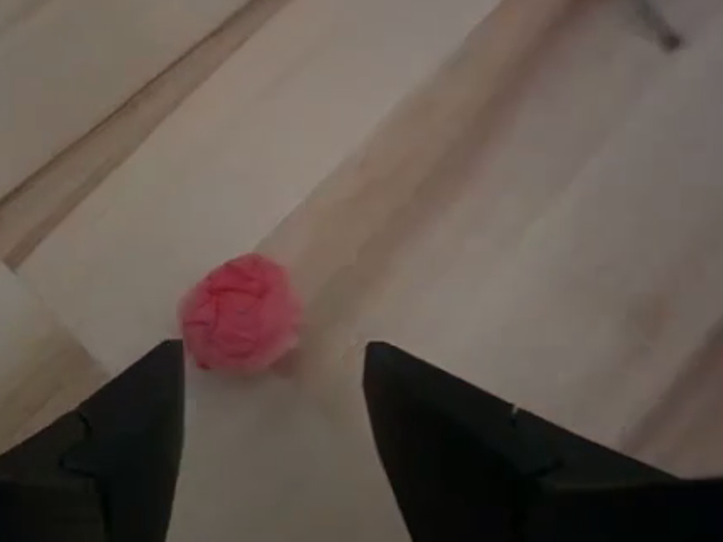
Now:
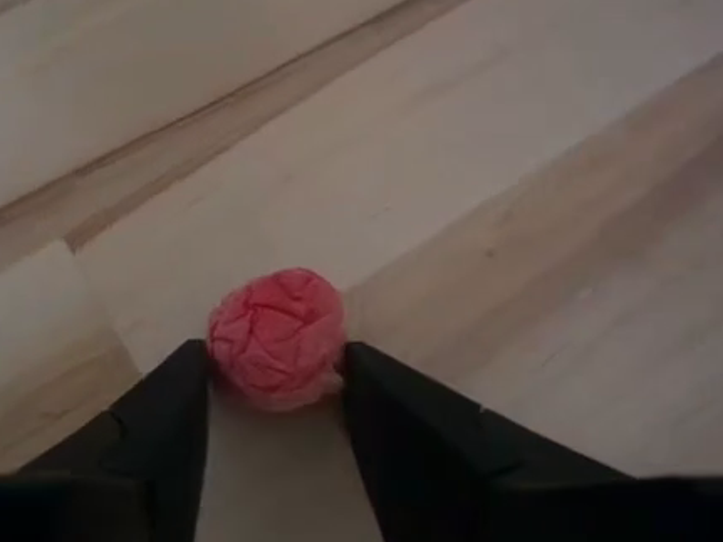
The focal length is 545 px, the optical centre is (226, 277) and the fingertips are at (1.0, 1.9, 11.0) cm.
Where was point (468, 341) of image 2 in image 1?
[349, 275]
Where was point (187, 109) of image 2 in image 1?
[85, 129]
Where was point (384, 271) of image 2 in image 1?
[276, 230]
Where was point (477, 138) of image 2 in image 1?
[328, 107]
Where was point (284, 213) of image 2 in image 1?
[187, 201]
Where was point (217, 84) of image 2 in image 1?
[108, 102]
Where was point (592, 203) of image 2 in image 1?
[427, 141]
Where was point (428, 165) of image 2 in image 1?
[294, 137]
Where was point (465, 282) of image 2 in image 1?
[340, 226]
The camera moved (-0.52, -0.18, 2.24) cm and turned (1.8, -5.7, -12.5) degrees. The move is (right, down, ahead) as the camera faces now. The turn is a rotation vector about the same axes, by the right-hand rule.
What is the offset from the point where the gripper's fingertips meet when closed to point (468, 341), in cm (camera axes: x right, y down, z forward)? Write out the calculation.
Match in image 1: (349, 275)
Lens distortion: small
Corrected for the turn = (349, 275) rotated by (-1.8, 5.7, 12.5) degrees = (403, 326)
Disparity in x = 403 - 468 = -65 px
Pixels from centre = 403 - 226 = 177 px
Depth = (focal length × move right - pixels from centre × move ahead) / disparity = (545 × (-0.52) - 177 × 2.24) / (-65) = (-283.4 - 396.48) / (-65) = -679.88 / (-65) = 10.5 cm
Right of the camera = (x - centre x) × depth / focal length = (468 - 226) × 10.5 / 545 = 4.7 cm
Down from the camera = (y - centre y) × depth / focal length = (341 - 277) × 10.5 / 545 = 1.2 cm
Offset = (right, down, depth) - fingertips = (4.7, 1.2, 10.5) - (1.0, 1.9, 11.0) = (3.7, -0.7, -0.5) cm
Would the fingertips close on that exact spot? maybe
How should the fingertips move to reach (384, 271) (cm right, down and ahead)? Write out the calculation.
Match in image 1: (276, 230)
Lens distortion: small
Corrected for the turn = (276, 230) rotated by (-1.8, 5.7, 12.5) degrees = (338, 265)
Disparity in x = 338 - 384 = -46 px
Pixels from centre = 338 - 226 = 112 px
Depth = (focal length × move right - pixels from centre × move ahead) / disparity = (545 × (-0.52) - 112 × 2.24) / (-46) = (-283.4 - 250.88) / (-46) = -534.28 / (-46) = 11.6 cm
Right of the camera = (x - centre x) × depth / focal length = (384 - 226) × 11.6 / 545 = 3.4 cm
Down from the camera = (y - centre y) × depth / focal length = (271 - 277) × 11.6 / 545 = -0.1 cm
Offset = (right, down, depth) - fingertips = (3.4, -0.1, 11.6) - (1.0, 1.9, 11.0) = (2.4, -2.0, 0.6) cm
Would the fingertips close on that exact spot? maybe
